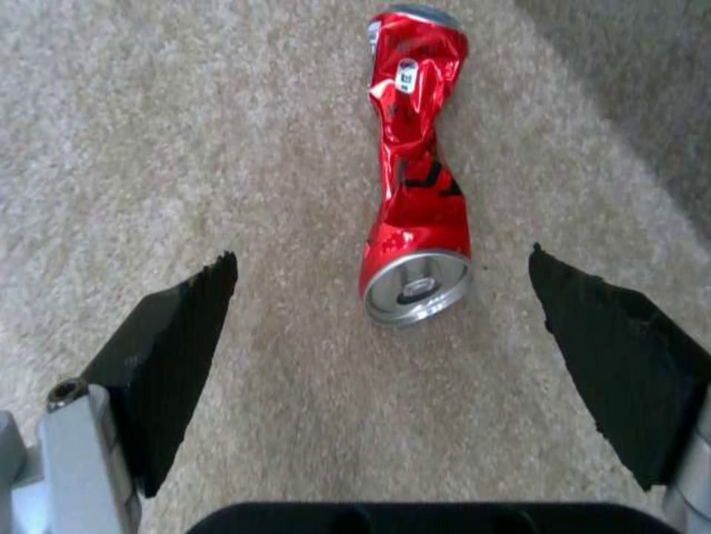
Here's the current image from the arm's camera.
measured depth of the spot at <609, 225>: 0.201 metres.
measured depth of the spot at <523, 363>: 0.188 metres.
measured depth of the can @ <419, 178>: 0.160 metres.
